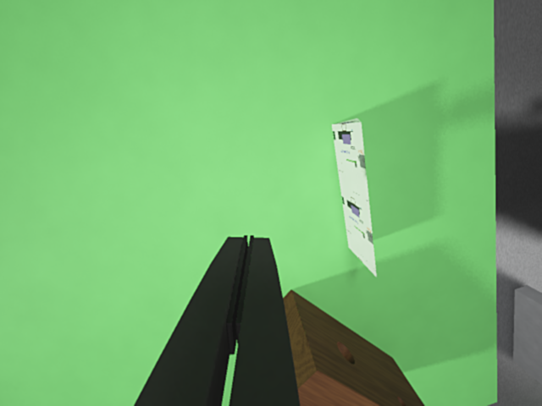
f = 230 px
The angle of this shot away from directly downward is 18 degrees.
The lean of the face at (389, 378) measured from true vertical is 0 degrees.
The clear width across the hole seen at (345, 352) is 2 cm.
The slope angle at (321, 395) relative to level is 0 degrees.
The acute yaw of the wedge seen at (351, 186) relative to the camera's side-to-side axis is 77 degrees.
